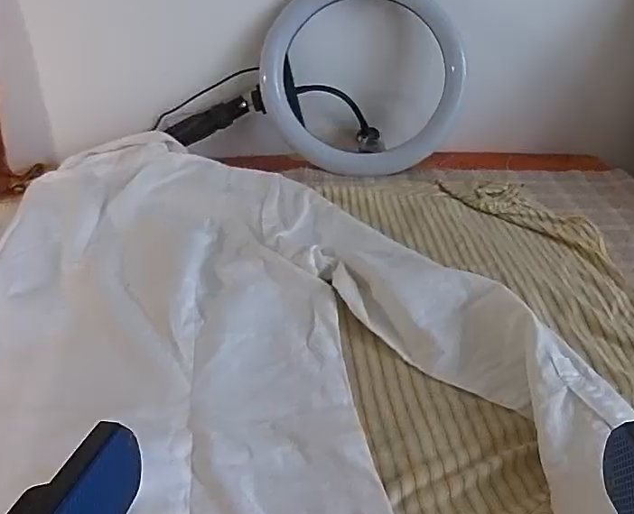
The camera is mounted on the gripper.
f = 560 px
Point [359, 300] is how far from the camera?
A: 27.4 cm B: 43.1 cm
B

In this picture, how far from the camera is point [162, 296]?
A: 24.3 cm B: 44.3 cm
B

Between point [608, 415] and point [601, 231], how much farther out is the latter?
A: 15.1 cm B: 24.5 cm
B

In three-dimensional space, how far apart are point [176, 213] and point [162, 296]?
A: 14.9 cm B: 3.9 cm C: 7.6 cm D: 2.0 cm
A

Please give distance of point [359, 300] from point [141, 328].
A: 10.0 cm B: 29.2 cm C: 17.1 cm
C

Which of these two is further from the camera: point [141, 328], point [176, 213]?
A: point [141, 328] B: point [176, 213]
B

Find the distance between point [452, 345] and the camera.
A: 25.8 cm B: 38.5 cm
B

